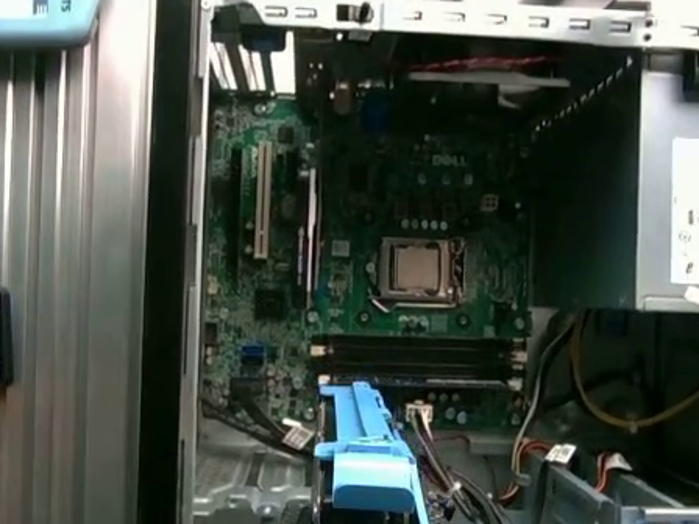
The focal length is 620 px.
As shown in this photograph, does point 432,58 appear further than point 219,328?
No

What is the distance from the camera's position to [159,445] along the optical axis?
297 millimetres

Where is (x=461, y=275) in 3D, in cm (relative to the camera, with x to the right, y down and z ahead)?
(8.4, 1.0, 46.8)

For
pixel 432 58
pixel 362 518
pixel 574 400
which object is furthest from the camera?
pixel 574 400

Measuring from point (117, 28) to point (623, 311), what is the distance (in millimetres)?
451

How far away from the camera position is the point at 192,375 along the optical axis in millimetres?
304

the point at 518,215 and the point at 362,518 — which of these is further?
the point at 518,215

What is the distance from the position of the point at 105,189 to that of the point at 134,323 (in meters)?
0.106

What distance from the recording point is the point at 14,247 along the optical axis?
46.2 centimetres

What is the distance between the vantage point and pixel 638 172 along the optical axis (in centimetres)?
34.0

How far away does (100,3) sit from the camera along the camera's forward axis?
451 millimetres

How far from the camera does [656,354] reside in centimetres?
48.5

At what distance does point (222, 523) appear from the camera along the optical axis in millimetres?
314

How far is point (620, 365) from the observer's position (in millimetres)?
486

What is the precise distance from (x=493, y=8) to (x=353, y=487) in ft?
0.885

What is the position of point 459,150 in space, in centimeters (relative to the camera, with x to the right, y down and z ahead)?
(8.3, -8.4, 47.6)

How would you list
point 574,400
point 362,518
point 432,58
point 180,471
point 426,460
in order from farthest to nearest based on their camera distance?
point 574,400, point 426,460, point 432,58, point 180,471, point 362,518

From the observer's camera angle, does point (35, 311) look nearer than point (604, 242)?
No

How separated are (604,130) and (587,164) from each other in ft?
0.093

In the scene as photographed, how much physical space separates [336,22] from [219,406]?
0.882 feet

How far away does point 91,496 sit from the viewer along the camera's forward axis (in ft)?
1.494

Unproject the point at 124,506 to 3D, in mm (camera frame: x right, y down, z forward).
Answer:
(-172, 187, 456)

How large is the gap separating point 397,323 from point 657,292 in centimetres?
18.5
